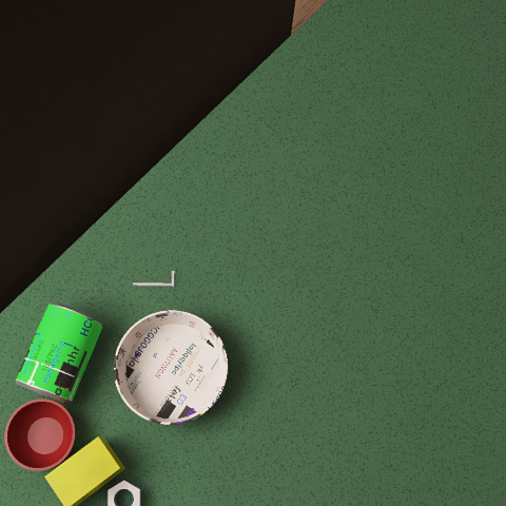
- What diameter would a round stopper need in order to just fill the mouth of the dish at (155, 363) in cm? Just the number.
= 13.7
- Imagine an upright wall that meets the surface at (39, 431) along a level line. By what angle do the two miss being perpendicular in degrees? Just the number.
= 0
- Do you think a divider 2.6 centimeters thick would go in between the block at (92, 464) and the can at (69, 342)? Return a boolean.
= true
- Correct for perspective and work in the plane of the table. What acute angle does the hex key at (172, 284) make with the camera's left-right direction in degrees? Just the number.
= 0
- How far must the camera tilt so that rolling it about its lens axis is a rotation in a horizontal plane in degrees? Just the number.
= 16
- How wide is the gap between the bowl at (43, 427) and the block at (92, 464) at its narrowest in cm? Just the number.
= 0.4
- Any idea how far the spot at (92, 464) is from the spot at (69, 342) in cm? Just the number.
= 14.9
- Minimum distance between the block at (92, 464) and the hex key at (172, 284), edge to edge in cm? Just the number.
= 20.0
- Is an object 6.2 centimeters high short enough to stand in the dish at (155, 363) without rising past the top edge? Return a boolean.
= false
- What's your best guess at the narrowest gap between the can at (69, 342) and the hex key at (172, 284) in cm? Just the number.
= 6.8
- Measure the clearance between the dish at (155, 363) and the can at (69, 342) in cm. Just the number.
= 3.0
